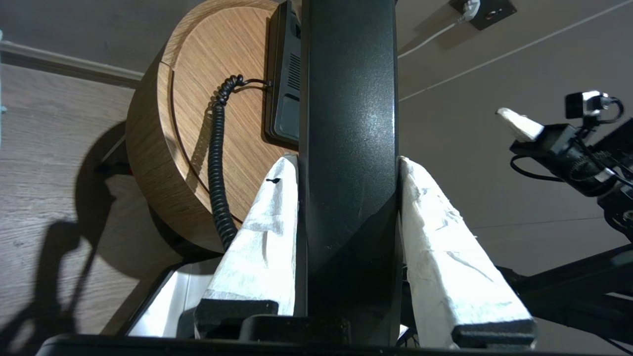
Where along the depth axis is the point at (55, 166), counting from the camera? Approximately 0.739 m.
Work out how far the glossy black phone handset located at (348, 123) is from the point at (499, 89). Approximately 1.044 m.
Tell me which of the point at (302, 163) and the point at (422, 135) is more distant from the lens. The point at (422, 135).
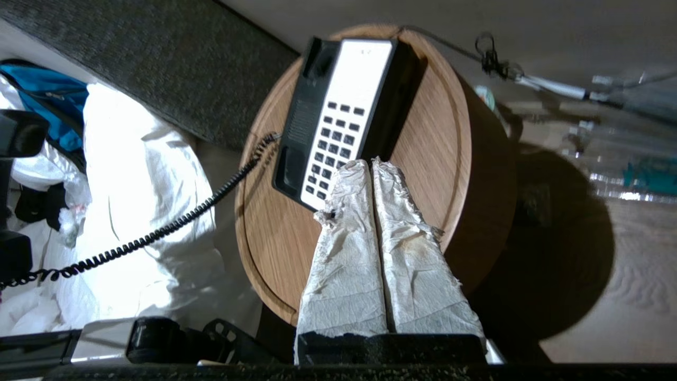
Where along the depth axis is the keypad located at (338, 138), counting from the camera? Approximately 0.388 m.
Work out how far the keypad located at (338, 138) is from the point at (383, 50). Approximately 0.105 m.
Tell me which of the point at (511, 278) and the point at (383, 50) is more distant from the lens. The point at (511, 278).
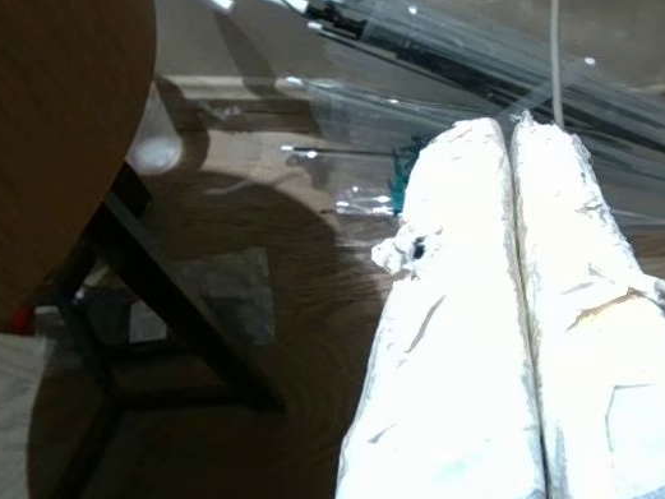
Where along the depth axis is the point at (619, 38), counting from the camera? Approximately 0.731 m.
Work out how far the point at (263, 380) is from the point at (281, 204). Approximately 0.248 m.
Tell me which of the point at (605, 148) and the point at (281, 204) is more distant from the lens. The point at (281, 204).
